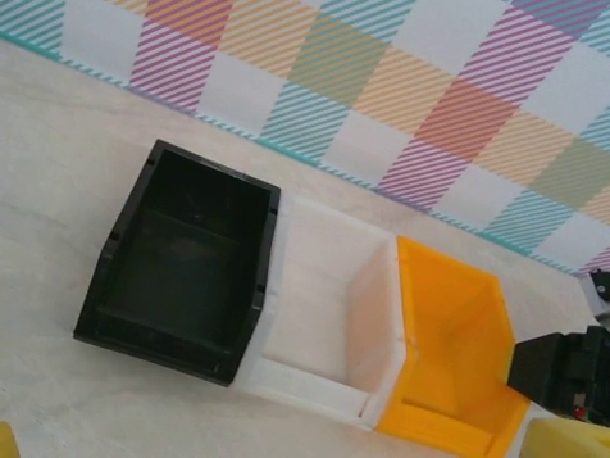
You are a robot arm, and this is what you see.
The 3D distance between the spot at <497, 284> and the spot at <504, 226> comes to 9.6 in.
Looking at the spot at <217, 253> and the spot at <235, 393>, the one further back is the spot at <217, 253>.
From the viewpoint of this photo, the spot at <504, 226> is 29.1 in away.
